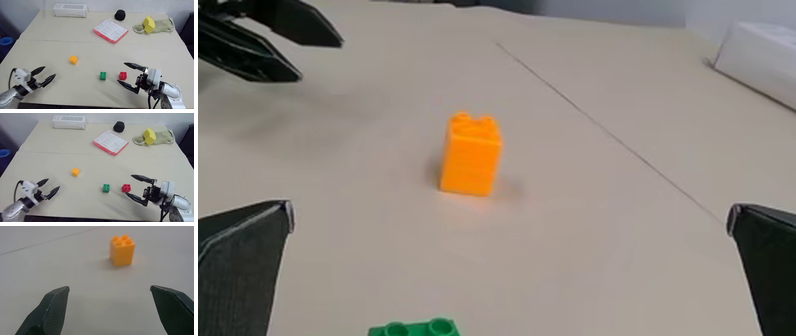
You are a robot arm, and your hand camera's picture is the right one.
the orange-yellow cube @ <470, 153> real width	1.3 in
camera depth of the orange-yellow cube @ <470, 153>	14.4 in
